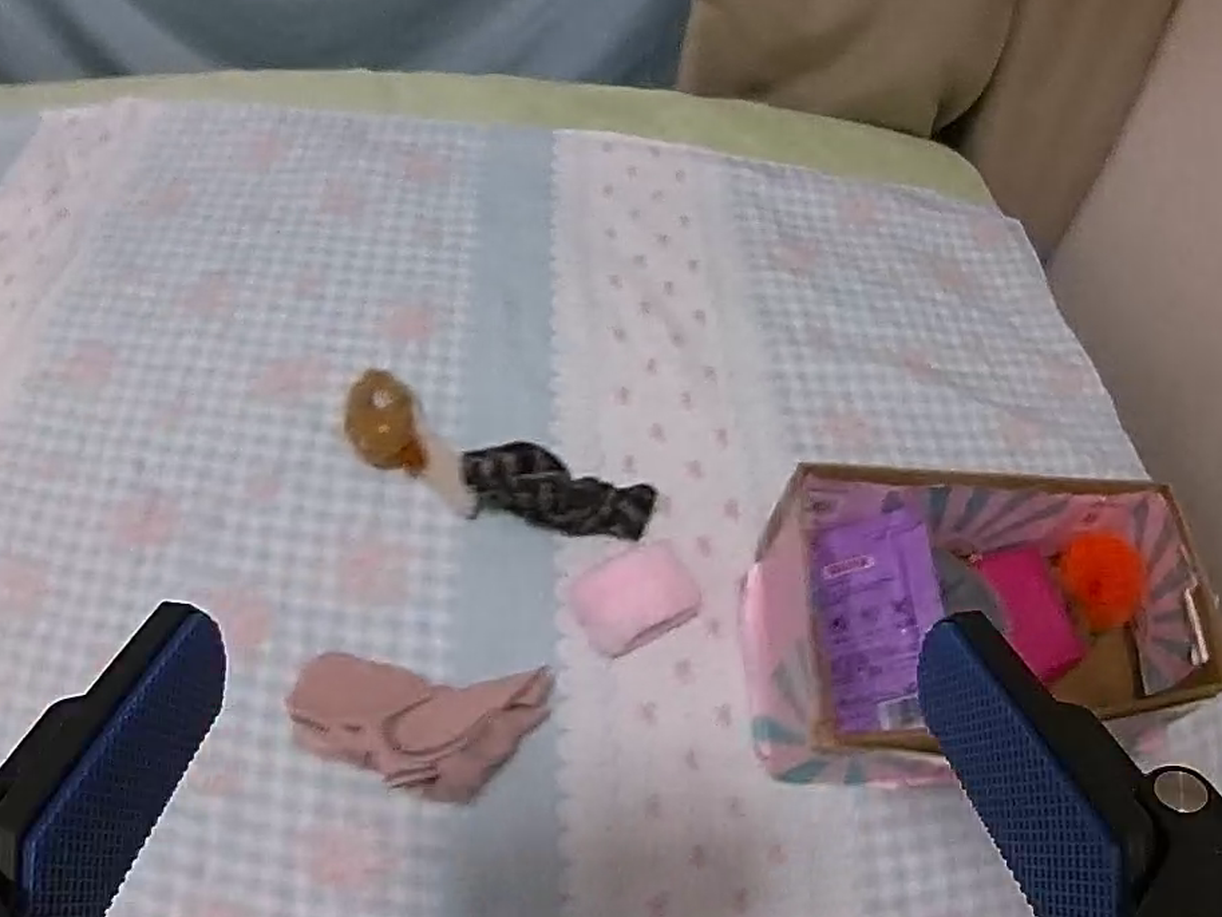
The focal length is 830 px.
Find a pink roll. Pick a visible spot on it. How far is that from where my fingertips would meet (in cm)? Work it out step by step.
Where the fingertips would meet: at (569, 612), depth ~ 13.1 cm
Pink roll: at (632, 601), depth ~ 50.3 cm
Ahead = object depth - fingertip depth = 50.3 - 13.1 = 37.2 cm
Right of the fingertips ~ 3.8 cm
Down from the fingertips ~ 9.3 cm
Straight-line distance = sqrt(ahead**2 + right**2 + down**2) = sqrt(37.2**2 + 3.8**2 + 9.3**2) = 38.5 cm
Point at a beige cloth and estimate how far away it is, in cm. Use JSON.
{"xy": [422, 722], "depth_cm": 44.0}
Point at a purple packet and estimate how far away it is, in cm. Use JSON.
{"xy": [866, 619], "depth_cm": 47.3}
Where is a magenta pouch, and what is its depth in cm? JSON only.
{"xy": [1024, 619], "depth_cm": 48.2}
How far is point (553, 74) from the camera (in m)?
1.07
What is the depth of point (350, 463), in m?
0.56
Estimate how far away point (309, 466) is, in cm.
55.7
